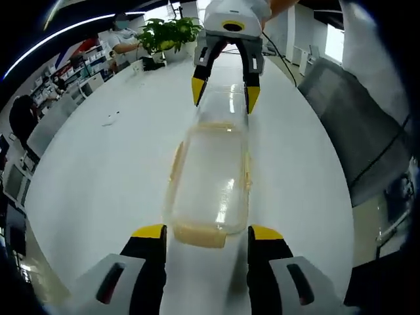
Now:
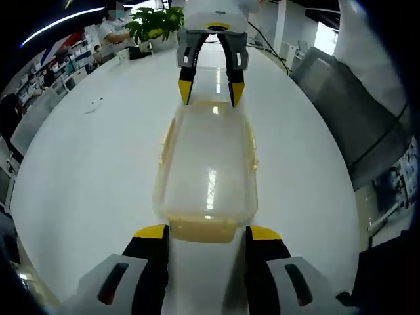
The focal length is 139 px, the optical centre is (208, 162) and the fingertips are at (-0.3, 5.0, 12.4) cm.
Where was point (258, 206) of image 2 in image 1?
[248, 220]
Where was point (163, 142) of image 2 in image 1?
[172, 164]
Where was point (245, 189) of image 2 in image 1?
[239, 205]
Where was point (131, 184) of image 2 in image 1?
[145, 195]
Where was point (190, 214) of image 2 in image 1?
[191, 224]
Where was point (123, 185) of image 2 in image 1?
[138, 196]
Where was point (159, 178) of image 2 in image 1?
[168, 192]
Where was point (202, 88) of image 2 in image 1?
[214, 107]
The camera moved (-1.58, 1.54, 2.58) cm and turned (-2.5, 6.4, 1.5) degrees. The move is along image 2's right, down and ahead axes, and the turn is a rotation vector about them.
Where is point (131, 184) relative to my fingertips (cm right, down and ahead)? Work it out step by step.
Same point in image 1: (145, 195)
Lens distortion: too large to triangulate
Estimated depth ≈ 15.5 cm
Right of the camera ≈ -9.7 cm
Down from the camera ≈ 2.7 cm
From the fingertips = (right, down, depth) − fingertips = (-9.7, 2.7, 15.5) − (-0.3, 5.0, 12.4) = (-9.4, -2.3, 3.1) cm
Between the fingers? no
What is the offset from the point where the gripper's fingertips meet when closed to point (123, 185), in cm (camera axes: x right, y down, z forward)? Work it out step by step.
Same point in image 1: (138, 196)
Lens distortion: too large to triangulate
Estimated depth ≈ 15.4 cm
Right of the camera ≈ -10.9 cm
Down from the camera ≈ 3.0 cm
From the fingertips = (right, down, depth) − fingertips = (-10.9, 3.0, 15.4) − (-0.3, 5.0, 12.4) = (-10.6, -2.0, 3.0) cm
Between the fingers? no
